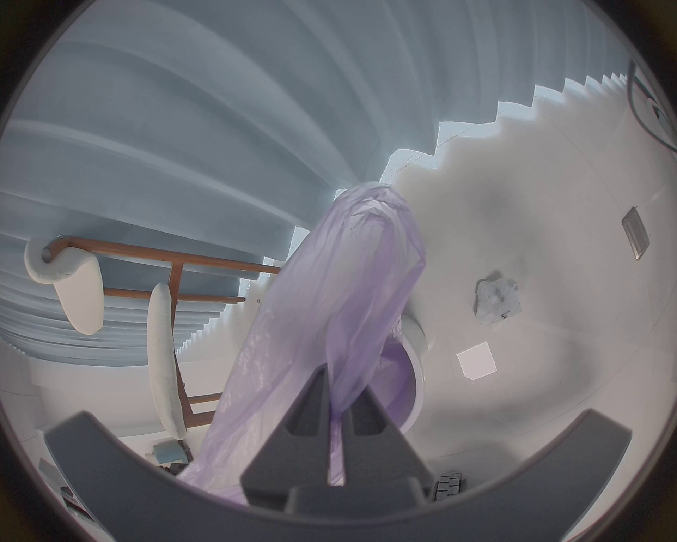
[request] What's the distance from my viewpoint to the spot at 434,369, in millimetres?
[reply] Around 383 millimetres.
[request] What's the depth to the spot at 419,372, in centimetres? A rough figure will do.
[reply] About 20 centimetres.
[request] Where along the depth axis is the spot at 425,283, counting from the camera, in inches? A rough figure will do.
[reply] Roughly 17 inches from the viewpoint.
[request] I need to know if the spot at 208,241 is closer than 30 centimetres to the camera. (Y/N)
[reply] N
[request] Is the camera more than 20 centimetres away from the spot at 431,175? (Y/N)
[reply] Y
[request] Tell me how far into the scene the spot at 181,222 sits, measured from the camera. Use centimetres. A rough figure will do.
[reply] About 37 centimetres.
